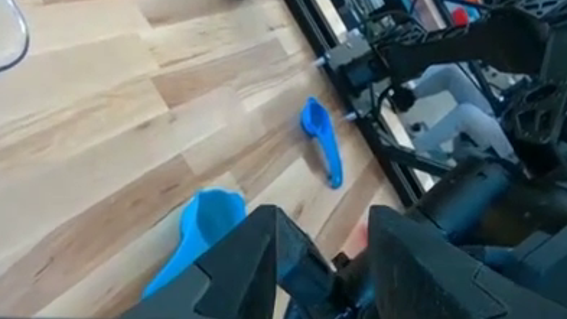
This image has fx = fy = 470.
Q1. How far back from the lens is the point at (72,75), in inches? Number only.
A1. 16.4

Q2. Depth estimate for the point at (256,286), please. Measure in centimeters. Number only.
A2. 7.3

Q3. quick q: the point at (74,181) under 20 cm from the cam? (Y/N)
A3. N

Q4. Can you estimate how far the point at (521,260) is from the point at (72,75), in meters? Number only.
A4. 0.380

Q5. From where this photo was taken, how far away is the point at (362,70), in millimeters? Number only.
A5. 779

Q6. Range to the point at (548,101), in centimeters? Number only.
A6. 26.5

